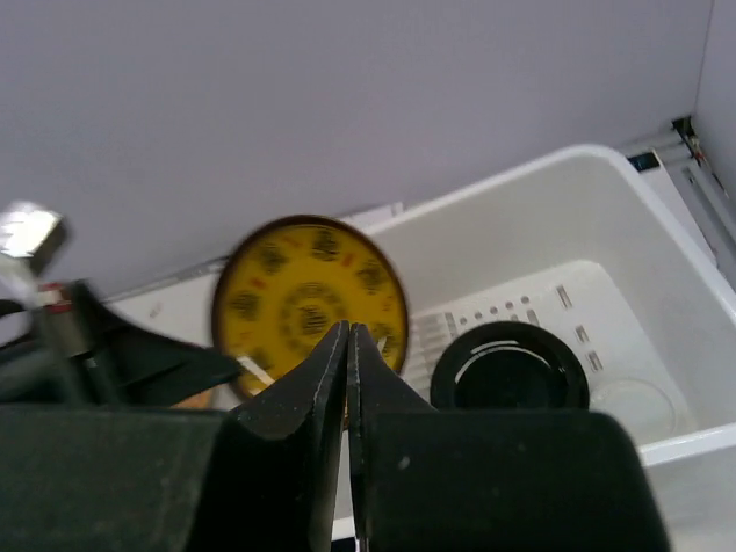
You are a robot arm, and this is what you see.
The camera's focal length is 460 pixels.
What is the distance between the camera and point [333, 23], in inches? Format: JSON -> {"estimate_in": 20}
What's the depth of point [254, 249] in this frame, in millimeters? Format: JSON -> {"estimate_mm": 331}
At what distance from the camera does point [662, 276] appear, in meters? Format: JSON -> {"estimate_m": 0.36}
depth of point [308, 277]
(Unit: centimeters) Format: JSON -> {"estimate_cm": 33}
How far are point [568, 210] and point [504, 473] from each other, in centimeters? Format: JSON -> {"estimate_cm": 47}
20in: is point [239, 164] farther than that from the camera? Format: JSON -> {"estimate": true}
